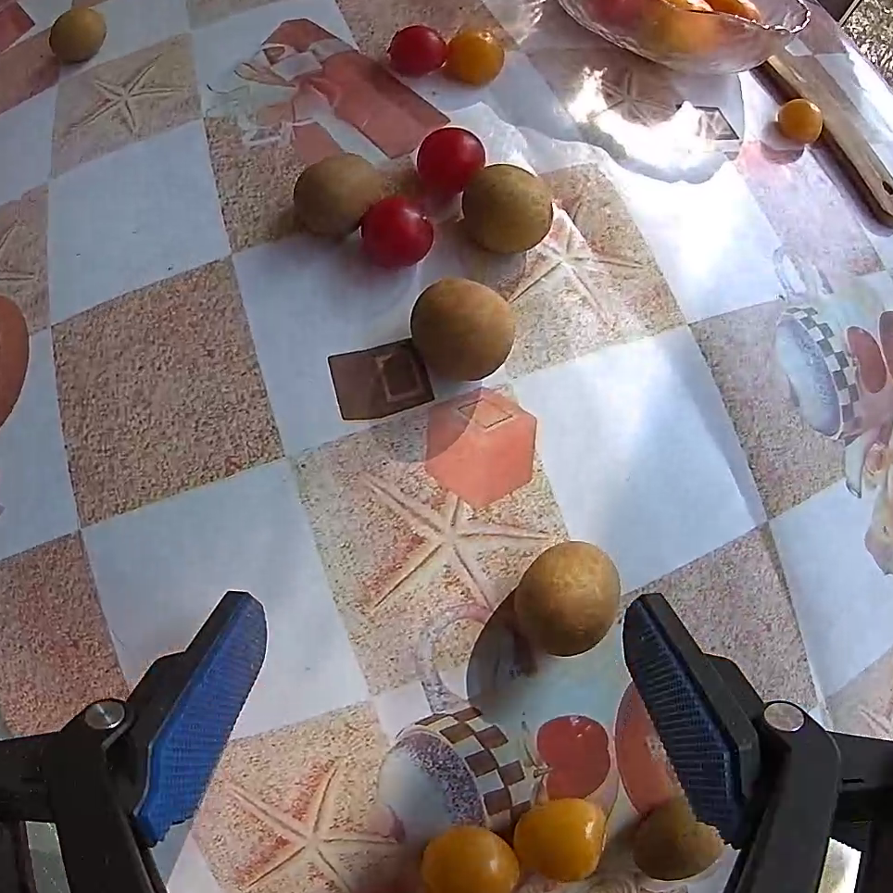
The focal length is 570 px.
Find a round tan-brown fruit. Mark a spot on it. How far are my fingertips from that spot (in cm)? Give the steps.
Where the fingertips would meet: pixel (440, 596), depth: about 13.1 cm
Round tan-brown fruit: pixel (459, 318), depth: about 13.5 cm
Ahead = object depth - fingertip depth = 13.5 - 13.1 = 0.4 cm
Right of the fingertips: about 0.5 cm
Down from the fingertips: about -6.6 cm
Straight-line distance = sqrt(ahead^2 + right^2 + down^2) = sqrt(0.4^2 + 0.5^2 + (-6.6)^2) = 6.6 cm
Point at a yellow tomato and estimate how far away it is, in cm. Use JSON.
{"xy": [470, 870], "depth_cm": 10.8}
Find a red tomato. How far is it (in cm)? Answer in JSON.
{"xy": [448, 155], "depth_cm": 15.3}
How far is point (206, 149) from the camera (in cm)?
16.5
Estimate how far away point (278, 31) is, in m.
0.181
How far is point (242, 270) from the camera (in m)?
0.156
